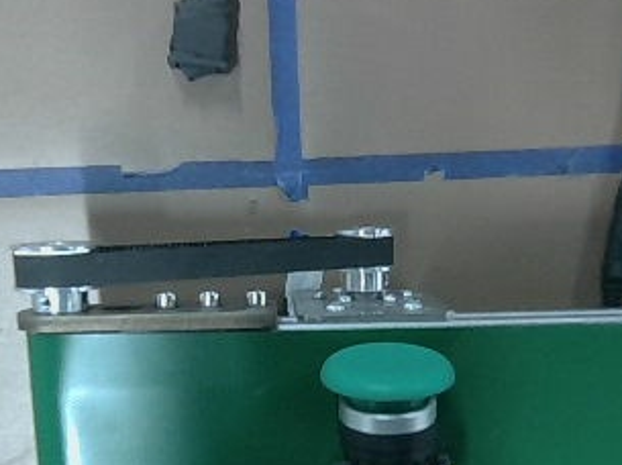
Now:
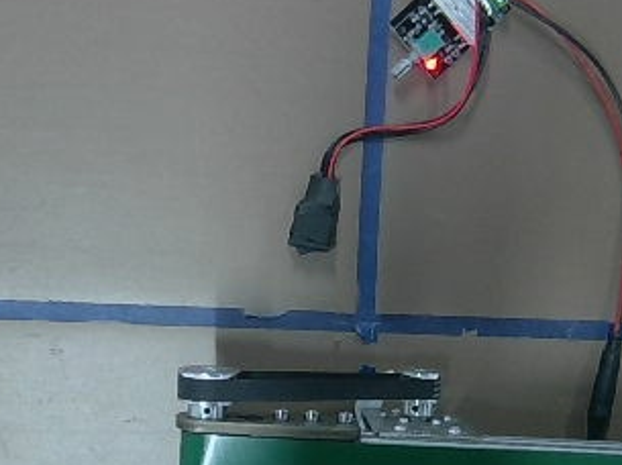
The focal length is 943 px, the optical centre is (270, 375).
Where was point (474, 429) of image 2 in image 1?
[442, 304]
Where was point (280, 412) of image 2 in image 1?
[163, 298]
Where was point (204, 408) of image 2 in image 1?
[54, 299]
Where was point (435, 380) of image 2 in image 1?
[383, 239]
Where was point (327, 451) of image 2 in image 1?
[231, 346]
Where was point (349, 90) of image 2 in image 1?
out of view
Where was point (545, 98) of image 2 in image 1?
out of view
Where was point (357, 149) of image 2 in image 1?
out of view
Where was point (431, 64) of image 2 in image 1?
out of view
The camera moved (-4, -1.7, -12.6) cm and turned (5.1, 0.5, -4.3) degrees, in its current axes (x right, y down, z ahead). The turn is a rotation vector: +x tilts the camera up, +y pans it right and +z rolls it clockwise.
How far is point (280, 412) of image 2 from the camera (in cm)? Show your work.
Same point in image 1: (163, 298)
Lens distortion: small
Corrected for the turn = (163, 298) rotated by (-5.1, -0.5, 4.3) degrees = (158, 374)
Parallax in x = 158 − 280 = -122 px
Pixels from centre = 158 − 270 = -112 px
Depth = (focal length × move right − pixels from centre × move ahead) / parallax = (943 × (-4) − (-112) × (-12.6)) / (-122) = (-3772 − 1411.2) / (-122) = -5183.2 / (-122) = 42.5 cm
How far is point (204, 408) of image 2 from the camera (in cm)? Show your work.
Same point in image 1: (54, 299)
Lens distortion: small
Corrected for the turn = (54, 299) rotated by (-5.1, -0.5, 4.3) degrees = (49, 367)
Parallax in x = 49 − 204 = -155 px
Pixels from centre = 49 − 270 = -221 px
Depth = (focal length × move right − pixels from centre × move ahead) / parallax = (943 × (-4) − (-221) × (-12.6)) / (-155) = (-3772 − 2784.6) / (-155) = -6556.6 / (-155) = 42.3 cm
